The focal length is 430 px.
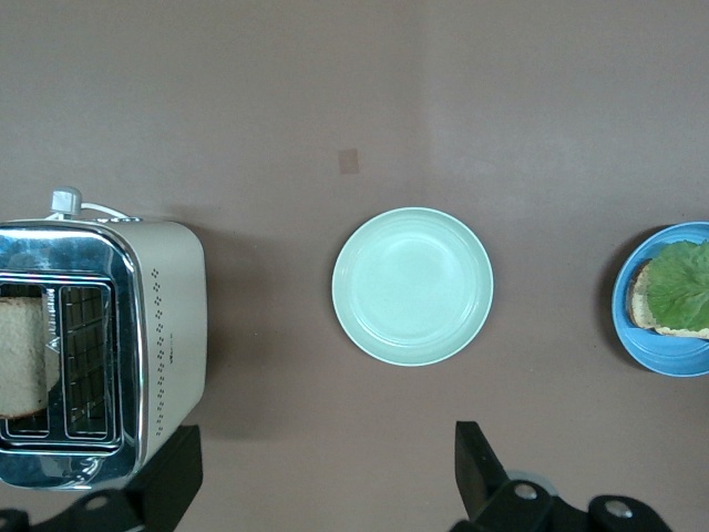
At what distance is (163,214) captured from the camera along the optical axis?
0.537 metres

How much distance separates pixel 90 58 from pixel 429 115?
1.365 ft

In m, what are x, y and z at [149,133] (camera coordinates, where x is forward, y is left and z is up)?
(0.525, 0.257, 0.169)

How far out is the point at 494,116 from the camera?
20.68 inches

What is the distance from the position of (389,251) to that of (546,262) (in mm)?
204

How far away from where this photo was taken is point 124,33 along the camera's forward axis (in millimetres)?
510

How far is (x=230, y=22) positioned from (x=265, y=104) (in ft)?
0.338

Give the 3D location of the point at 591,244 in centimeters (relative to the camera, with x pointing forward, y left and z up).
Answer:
(54.6, -29.8, 3.4)

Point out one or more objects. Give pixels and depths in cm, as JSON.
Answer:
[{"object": "mint-green plate", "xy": [412, 286], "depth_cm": 54.4}, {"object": "toaster", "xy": [154, 320], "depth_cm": 39.6}]

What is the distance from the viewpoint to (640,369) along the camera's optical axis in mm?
568

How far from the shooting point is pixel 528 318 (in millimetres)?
558

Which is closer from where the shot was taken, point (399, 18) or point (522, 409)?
point (399, 18)

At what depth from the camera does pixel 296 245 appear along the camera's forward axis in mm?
544

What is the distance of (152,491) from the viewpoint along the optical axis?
115 millimetres

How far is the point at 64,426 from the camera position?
15.11 inches

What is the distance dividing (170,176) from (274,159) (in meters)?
0.132

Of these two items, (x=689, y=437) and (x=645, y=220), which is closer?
(x=645, y=220)
